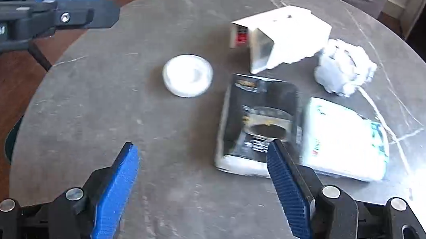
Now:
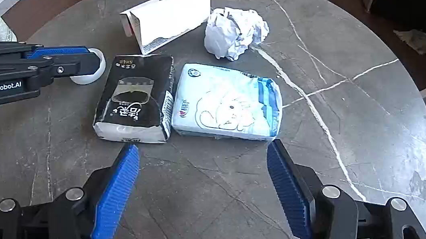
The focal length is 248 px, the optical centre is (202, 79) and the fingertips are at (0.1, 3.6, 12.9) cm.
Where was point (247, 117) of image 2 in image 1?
[364, 160]
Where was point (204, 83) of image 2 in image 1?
[331, 122]
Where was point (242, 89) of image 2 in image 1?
[360, 132]
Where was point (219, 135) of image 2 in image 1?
[339, 175]
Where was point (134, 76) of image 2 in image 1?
[268, 106]
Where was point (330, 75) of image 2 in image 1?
[412, 122]
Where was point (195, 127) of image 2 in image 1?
[324, 167]
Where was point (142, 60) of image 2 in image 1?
[263, 84]
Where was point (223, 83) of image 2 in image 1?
[345, 123]
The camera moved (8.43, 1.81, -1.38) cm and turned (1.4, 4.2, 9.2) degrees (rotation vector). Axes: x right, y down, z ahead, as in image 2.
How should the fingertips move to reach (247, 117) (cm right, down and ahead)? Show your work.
Match in image 1: (364, 160)
Lens distortion: too large to triangulate
Estimated depth ~ 16.0 cm
Right of the camera = (x - centre x) * depth / focal length = (247 - 202) * 16.0 / 248 = 2.9 cm
Down from the camera = (y - centre y) * depth / focal length = (117 - 79) * 16.0 / 248 = 2.5 cm
From the fingertips = (right, down, depth) - fingertips = (2.9, 2.5, 16.0) - (0.1, 3.6, 12.9) = (2.8, -1.1, 3.1) cm
Between the fingers? no
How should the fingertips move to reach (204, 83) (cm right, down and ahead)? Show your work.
Match in image 1: (331, 122)
Lens distortion: too large to triangulate
Estimated depth ~ 17.8 cm
Right of the camera = (x - centre x) * depth / focal length = (204 - 202) * 17.8 / 248 = 0.1 cm
Down from the camera = (y - centre y) * depth / focal length = (83 - 79) * 17.8 / 248 = 0.3 cm
From the fingertips = (right, down, depth) - fingertips = (0.1, 0.3, 17.8) - (0.1, 3.6, 12.9) = (0.0, -3.3, 4.9) cm
Between the fingers? no
